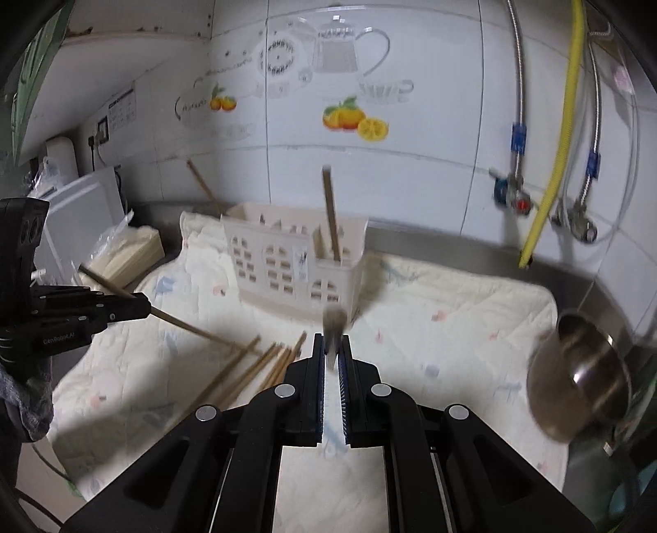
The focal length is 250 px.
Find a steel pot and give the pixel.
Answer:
(582,376)

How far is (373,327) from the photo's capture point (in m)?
0.354

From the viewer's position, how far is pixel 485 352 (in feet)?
1.000

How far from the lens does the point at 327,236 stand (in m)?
0.339

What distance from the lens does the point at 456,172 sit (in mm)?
311

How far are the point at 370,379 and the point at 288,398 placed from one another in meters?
0.034

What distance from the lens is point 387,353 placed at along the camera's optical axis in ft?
1.033

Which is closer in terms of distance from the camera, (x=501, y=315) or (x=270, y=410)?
(x=270, y=410)

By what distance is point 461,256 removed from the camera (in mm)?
353

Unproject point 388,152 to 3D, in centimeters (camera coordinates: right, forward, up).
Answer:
(8.9, 33.1, 18.6)

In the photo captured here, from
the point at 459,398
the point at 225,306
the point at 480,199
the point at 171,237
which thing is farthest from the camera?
the point at 171,237

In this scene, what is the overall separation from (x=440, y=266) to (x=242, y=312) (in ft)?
1.045

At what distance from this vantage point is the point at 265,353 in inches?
12.05

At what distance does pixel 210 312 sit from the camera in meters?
0.370

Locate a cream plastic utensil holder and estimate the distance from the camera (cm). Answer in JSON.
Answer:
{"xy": [291, 262], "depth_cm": 30.5}

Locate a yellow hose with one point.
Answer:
[566, 135]

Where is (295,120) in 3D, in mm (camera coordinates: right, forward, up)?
(-51, 340, 250)

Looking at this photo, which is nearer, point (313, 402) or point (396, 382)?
point (313, 402)

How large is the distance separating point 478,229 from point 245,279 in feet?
1.218

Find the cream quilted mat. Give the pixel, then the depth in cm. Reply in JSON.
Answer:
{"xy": [451, 328], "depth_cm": 34.6}

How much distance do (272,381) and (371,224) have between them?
0.868ft
